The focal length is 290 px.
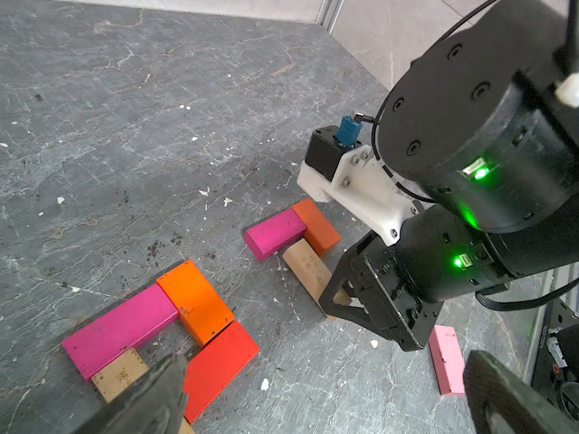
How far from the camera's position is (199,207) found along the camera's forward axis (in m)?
0.294

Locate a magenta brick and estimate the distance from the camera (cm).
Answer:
(120, 329), 20.6 cm

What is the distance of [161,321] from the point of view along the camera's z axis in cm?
21.6

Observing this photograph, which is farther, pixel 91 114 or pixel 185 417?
pixel 91 114

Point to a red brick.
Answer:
[219, 369]

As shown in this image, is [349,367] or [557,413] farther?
[349,367]

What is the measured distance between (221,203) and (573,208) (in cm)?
27.3

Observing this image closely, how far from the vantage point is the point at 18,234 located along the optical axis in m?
0.235

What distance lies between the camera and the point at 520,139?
0.272 feet

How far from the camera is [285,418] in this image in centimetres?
21.7

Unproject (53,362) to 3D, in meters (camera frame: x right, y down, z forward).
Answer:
(-0.143, 0.084, 0.200)

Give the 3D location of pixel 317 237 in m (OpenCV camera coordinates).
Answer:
(0.031, 0.020, 0.305)

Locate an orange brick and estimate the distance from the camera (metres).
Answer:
[196, 302], 0.230 metres

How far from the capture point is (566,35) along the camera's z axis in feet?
0.233

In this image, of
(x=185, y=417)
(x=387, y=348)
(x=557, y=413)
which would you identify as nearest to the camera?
(x=557, y=413)

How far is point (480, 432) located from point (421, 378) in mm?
215

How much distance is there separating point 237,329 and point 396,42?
688mm

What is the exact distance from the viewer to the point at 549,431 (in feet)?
0.186

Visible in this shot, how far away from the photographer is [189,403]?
193mm
